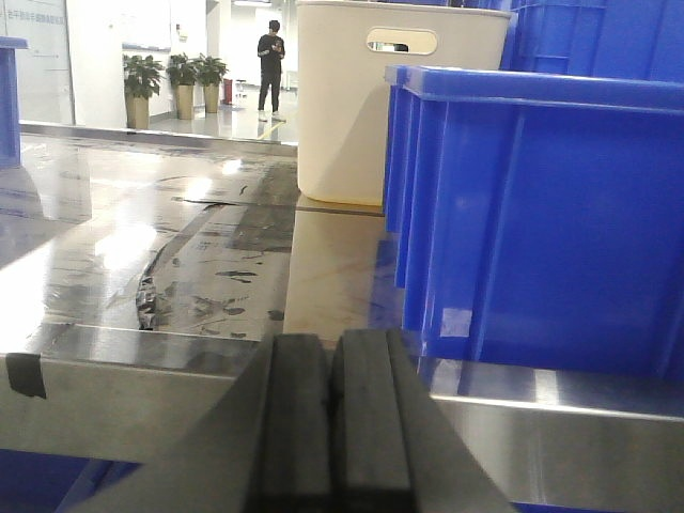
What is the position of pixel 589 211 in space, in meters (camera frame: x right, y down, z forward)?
(0.132, -0.012, 0.270)

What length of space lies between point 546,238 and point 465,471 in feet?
0.742

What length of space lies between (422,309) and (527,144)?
112 mm

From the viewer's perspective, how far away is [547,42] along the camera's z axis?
0.612 m

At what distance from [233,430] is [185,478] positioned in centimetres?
1.3

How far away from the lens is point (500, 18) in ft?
2.021

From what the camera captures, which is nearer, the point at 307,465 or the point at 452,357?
the point at 307,465

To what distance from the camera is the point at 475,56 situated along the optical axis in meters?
0.611

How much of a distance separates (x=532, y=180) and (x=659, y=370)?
0.426 feet

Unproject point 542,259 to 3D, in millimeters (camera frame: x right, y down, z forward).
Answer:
(112, 13, 279)

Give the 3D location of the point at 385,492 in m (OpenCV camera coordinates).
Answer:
(0.007, 0.034, 0.070)

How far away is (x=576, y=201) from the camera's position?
0.881ft

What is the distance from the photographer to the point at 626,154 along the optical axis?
259 mm

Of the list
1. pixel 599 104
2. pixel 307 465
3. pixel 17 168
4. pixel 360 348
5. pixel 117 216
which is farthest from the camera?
pixel 17 168

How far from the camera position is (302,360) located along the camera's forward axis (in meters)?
0.102

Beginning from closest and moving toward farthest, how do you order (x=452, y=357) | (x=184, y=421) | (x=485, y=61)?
1. (x=184, y=421)
2. (x=452, y=357)
3. (x=485, y=61)

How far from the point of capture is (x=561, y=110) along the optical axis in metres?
0.253

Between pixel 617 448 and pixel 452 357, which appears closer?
pixel 617 448

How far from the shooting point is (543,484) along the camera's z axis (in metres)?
0.262

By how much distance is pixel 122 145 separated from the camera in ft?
2.951

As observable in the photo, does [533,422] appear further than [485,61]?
No

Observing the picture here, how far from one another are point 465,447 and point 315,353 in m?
0.035

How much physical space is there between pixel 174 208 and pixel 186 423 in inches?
13.47
